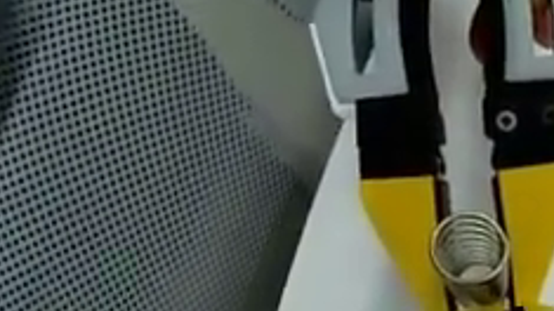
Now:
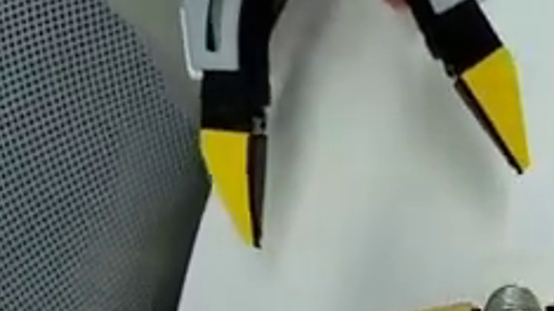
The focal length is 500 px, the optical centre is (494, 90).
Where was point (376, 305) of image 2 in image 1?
out of view
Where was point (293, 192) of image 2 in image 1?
hidden
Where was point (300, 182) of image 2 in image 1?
hidden
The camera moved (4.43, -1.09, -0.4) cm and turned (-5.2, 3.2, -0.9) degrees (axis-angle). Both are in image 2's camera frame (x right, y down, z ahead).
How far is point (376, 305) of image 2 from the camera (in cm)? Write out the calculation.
Same point in image 1: out of view, so can't triangulate
Estimated depth ≈ 21.6 cm
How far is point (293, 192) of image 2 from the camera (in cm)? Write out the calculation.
Same point in image 1: hidden, so can't triangulate
Estimated depth ≈ 23.5 cm
